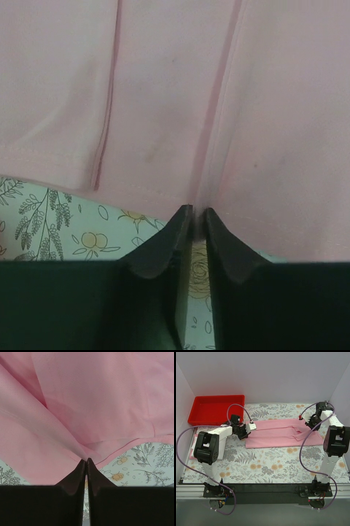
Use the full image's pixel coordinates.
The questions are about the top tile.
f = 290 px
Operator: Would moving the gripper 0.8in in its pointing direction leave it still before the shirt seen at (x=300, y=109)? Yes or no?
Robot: Yes.
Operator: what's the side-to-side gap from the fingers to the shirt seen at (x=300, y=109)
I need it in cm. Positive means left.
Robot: -5.4
